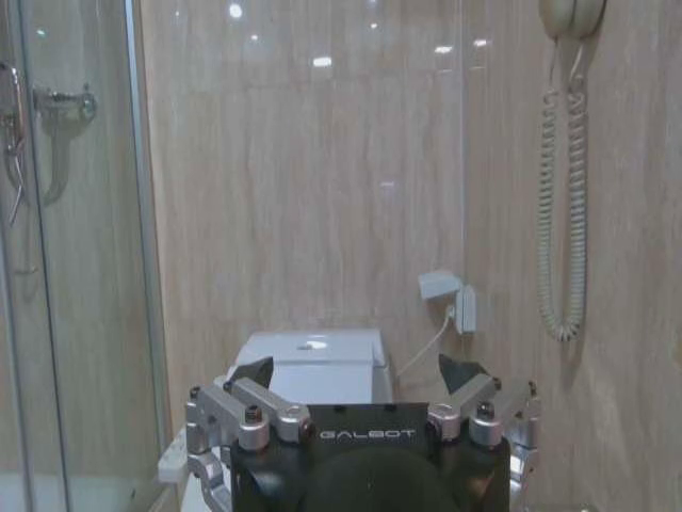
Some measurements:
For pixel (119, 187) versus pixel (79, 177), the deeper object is pixel (119, 187).
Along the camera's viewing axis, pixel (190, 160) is 117 cm out.
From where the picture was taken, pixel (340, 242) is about 115 cm away.
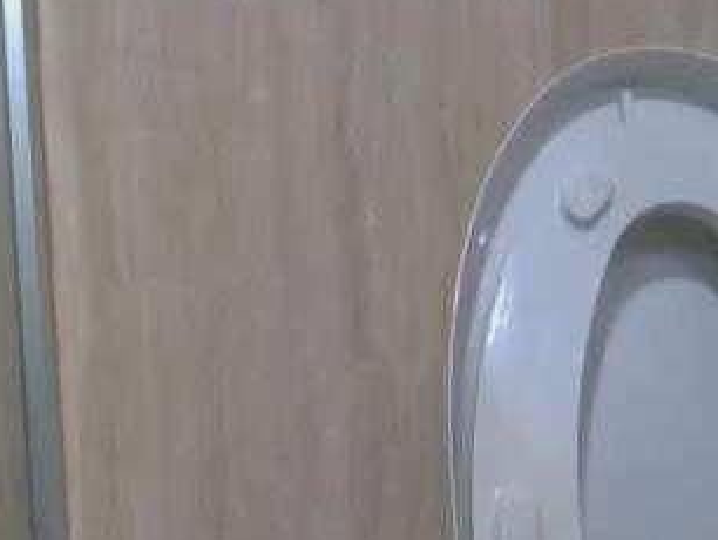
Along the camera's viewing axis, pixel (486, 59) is 91 cm out.
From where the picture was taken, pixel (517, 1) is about 92 cm away.
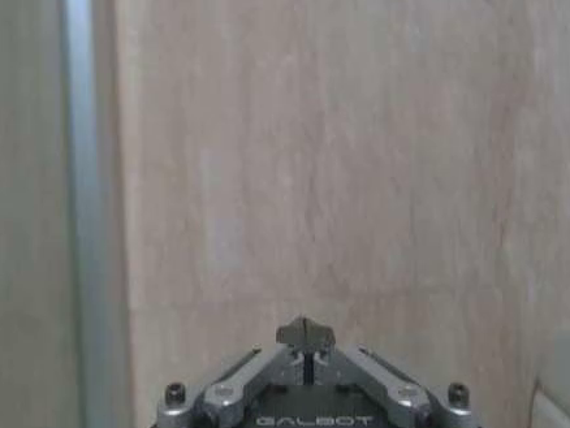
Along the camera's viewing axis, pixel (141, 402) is 41 cm out.
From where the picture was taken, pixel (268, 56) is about 39 cm away.
